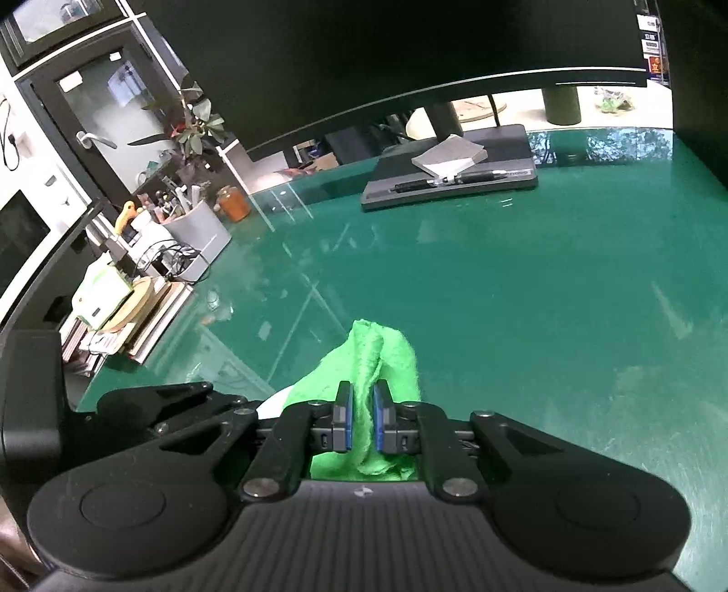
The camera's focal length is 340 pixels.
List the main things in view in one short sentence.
In view are a black gripper, a bright green cloth, a glossy green desk, a monitor, a pen on the monitor's base, a leafy plant, a grey bin of odds and ends, and a stack of papers or books.
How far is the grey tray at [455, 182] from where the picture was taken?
36.0 centimeters
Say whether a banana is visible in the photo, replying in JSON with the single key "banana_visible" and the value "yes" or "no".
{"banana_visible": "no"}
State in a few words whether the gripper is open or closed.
Nearly closed, small gap
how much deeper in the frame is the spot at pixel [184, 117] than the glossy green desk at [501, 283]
28.9 centimeters
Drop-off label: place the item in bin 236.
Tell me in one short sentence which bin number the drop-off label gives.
The label gives bin 236.
